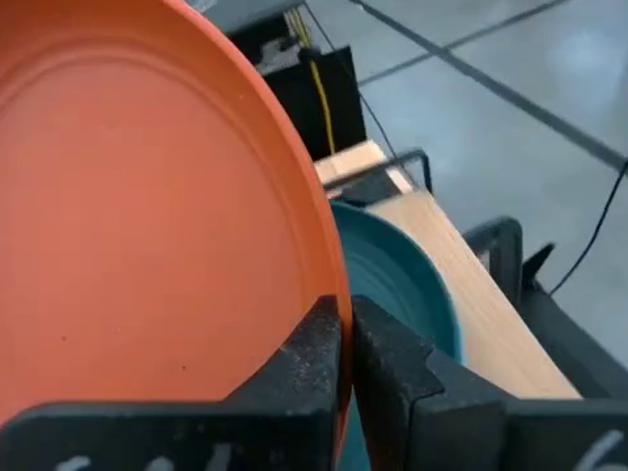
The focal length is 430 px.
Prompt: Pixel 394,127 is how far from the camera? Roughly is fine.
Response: Estimated at 203 cm.

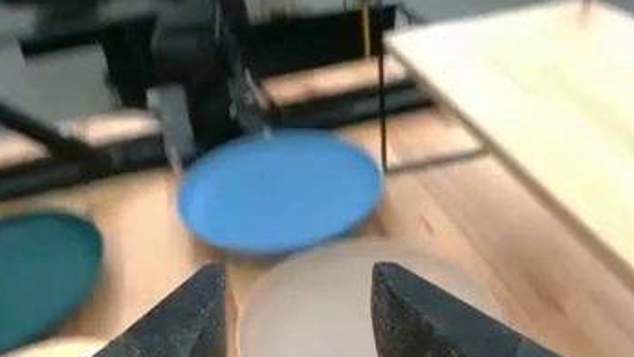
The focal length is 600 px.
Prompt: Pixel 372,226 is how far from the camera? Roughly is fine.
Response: Estimated at 55 cm.

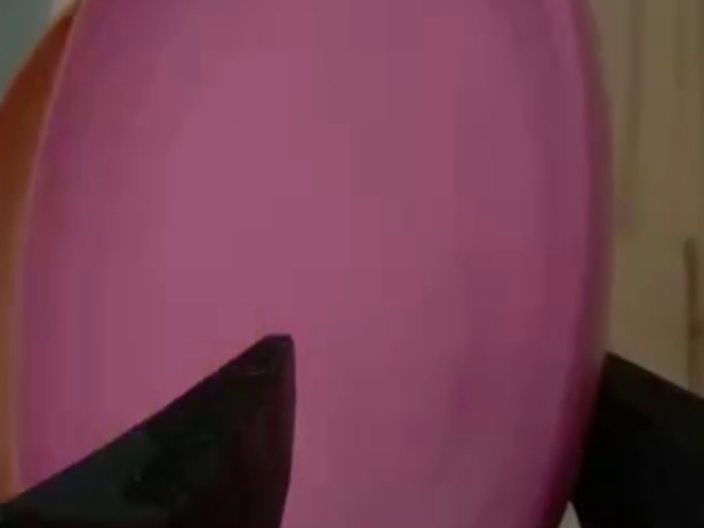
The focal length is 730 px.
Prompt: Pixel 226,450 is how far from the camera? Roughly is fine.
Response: Estimated at 7 cm.

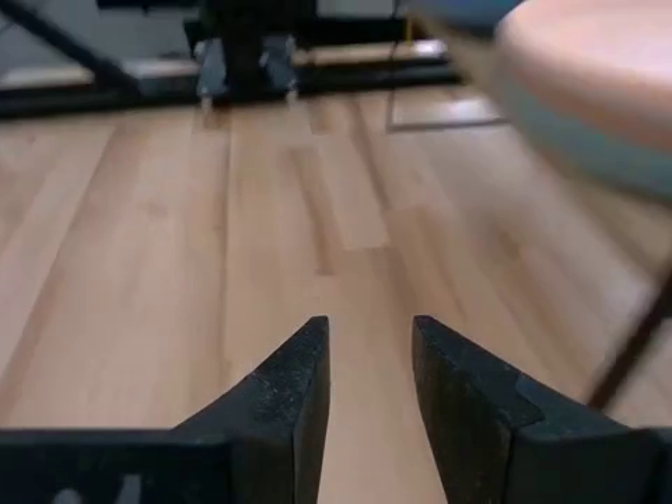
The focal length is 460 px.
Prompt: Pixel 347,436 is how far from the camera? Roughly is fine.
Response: Estimated at 26 cm.

